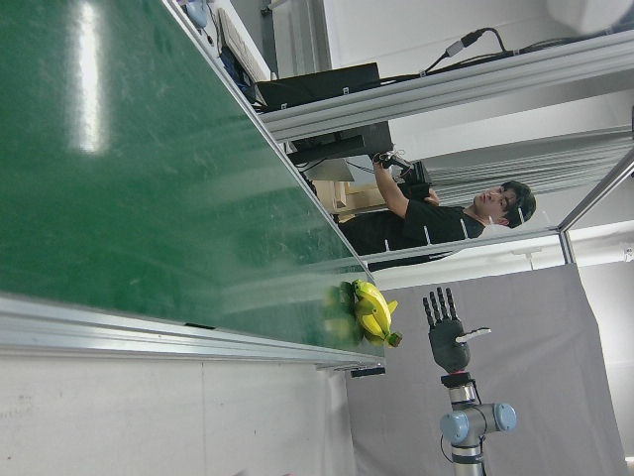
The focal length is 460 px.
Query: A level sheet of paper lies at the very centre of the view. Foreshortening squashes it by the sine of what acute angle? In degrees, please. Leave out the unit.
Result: 12
